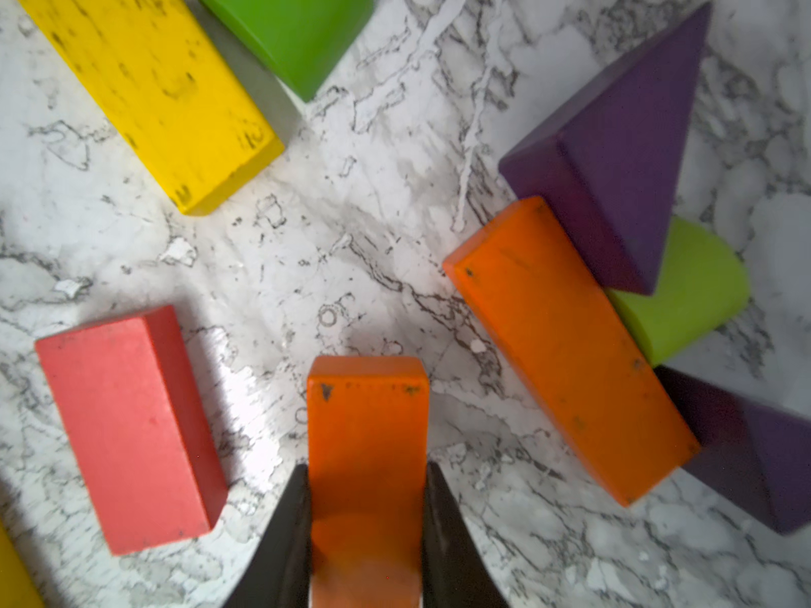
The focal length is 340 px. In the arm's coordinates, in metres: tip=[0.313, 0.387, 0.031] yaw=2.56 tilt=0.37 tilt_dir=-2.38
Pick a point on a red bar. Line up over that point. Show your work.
Red bar: pixel (127, 426)
Spot straight below the gripper: (368, 490)
Error right in the image ~ -0.065 m
Error up in the image ~ 0.018 m
Image right, in the arm's axes = (cos(yaw), sin(yaw)) = (cos(2.56), sin(2.56)) = (-0.836, 0.549)
Image up, in the arm's axes = (-sin(yaw), cos(yaw)) = (-0.549, -0.836)
Move = error right * image right + error up * image up = -0.065 * (-0.836, 0.549) + 0.018 * (-0.549, -0.836) = (0.044, -0.051) m
Goal = tip + move = (0.313, 0.387) + (0.044, -0.051) = (0.357, 0.336) m
Length of the move = sqrt(0.044**2 + (-0.051)**2) = 0.067 m
Lined up before the move (within 0.02 m)? 0.067 >= 0.02, so no
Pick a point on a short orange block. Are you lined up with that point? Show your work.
Short orange block: pixel (368, 421)
Spot straight below the gripper: (368, 490)
Error right in the image ~ -0.002 m
Error up in the image ~ 0.025 m
Image right, in the arm's axes = (cos(yaw), sin(yaw)) = (cos(2.56), sin(2.56)) = (-0.836, 0.549)
Image up, in the arm's axes = (-sin(yaw), cos(yaw)) = (-0.549, -0.836)
Move = error right * image right + error up * image up = -0.002 * (-0.836, 0.549) + 0.025 * (-0.549, -0.836) = (-0.012, -0.022) m
Goal = tip + move = (0.313, 0.387) + (-0.012, -0.022) = (0.301, 0.365) m
Length of the move = sqrt((-0.012)**2 + (-0.022)**2) = 0.025 m
Lined up (within 0.02 m)? 0.025 >= 0.02, so no
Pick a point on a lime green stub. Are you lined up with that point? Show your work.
Lime green stub: pixel (685, 295)
Spot straight below the gripper: (368, 490)
Error right in the image ~ 0.084 m
Error up in the image ~ 0.052 m
Image right, in the arm's axes = (cos(yaw), sin(yaw)) = (cos(2.56), sin(2.56)) = (-0.836, 0.549)
Image up, in the arm's axes = (-sin(yaw), cos(yaw)) = (-0.549, -0.836)
Move = error right * image right + error up * image up = 0.084 * (-0.836, 0.549) + 0.052 * (-0.549, -0.836) = (-0.099, 0.003) m
Goal = tip + move = (0.313, 0.387) + (-0.099, 0.003) = (0.214, 0.390) m
Length of the move = sqrt((-0.099)**2 + 0.003**2) = 0.099 m
Lined up (within 0.02 m)? 0.099 >= 0.02, so no
